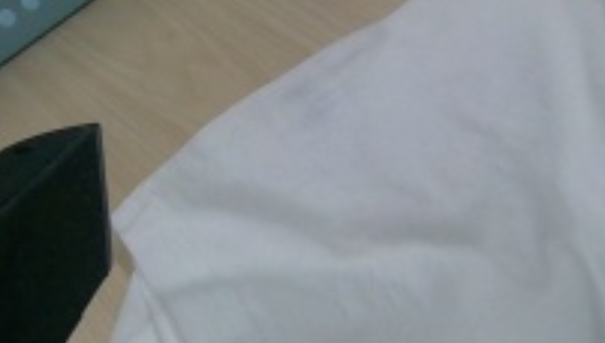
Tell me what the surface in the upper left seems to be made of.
It seems to be made of light wood or a wood-look laminate.
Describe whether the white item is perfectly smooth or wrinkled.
It is slightly wrinkled, with a few soft creases.
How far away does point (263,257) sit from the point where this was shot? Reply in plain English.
About 228 millimetres.
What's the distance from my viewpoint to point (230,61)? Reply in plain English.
I'd say 317 millimetres.
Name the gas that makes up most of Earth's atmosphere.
Nitrogen makes up most of Earth's atmosphere.
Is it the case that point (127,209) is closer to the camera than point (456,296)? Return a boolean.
False
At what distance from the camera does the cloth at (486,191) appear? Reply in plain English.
213 millimetres from the camera.
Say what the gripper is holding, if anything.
The gripper doesn't appear to be holding anything.
